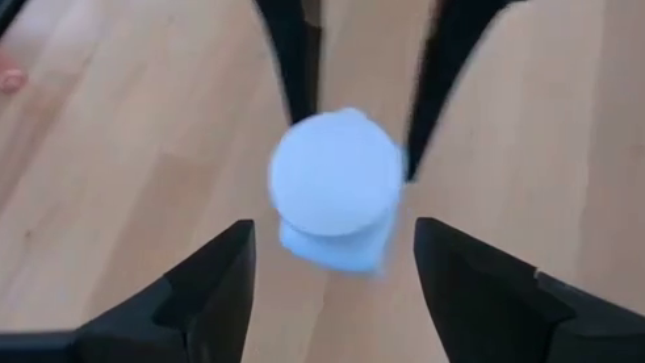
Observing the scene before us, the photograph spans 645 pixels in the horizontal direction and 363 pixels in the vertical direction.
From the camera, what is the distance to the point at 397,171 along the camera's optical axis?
12.3 cm

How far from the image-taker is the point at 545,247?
267 mm

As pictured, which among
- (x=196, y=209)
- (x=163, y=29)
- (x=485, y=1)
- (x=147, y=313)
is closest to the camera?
(x=147, y=313)

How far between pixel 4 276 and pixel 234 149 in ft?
0.577

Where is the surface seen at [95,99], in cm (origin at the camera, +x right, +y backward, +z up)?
(-17.8, -32.0, 6.4)

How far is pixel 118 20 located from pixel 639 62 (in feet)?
1.330

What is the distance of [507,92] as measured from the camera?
30.6 cm

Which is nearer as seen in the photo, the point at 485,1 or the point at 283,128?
the point at 485,1

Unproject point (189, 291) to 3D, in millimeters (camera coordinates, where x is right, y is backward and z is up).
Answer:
(-22, -68, -18)

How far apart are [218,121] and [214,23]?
9.3 centimetres

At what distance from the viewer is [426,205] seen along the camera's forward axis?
279 mm

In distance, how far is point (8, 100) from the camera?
32.4 cm

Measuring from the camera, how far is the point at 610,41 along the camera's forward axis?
1.041 ft

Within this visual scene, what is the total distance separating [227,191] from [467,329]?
0.224 m

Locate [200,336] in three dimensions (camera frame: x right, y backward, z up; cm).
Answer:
(-1.9, -6.4, -2.3)

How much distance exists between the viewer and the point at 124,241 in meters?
0.279

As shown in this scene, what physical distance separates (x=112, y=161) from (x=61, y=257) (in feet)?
0.242

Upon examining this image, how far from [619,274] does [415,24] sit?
21.7 cm

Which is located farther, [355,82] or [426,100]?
[355,82]

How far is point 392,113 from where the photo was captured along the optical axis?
304 millimetres

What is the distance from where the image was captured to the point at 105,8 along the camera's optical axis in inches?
13.89

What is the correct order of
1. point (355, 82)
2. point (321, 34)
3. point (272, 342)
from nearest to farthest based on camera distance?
point (321, 34), point (272, 342), point (355, 82)

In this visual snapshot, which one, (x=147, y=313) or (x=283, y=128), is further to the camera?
(x=283, y=128)
